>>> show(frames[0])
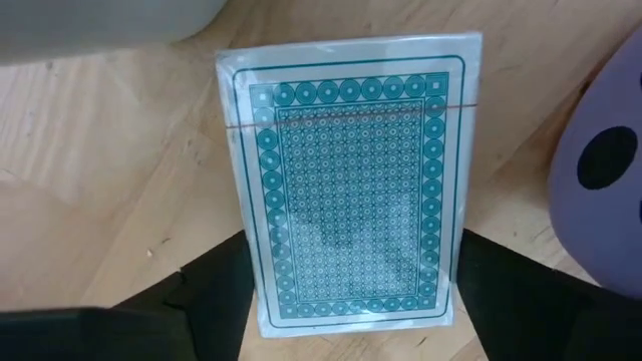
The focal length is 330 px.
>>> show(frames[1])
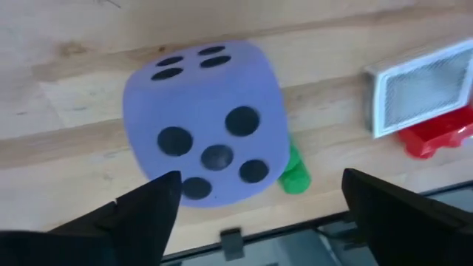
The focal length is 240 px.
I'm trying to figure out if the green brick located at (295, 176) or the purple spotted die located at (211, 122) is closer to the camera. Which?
Of the purple spotted die located at (211, 122) and the green brick located at (295, 176), the one nearer the lens is the purple spotted die.
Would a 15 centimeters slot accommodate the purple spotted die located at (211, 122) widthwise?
Yes.
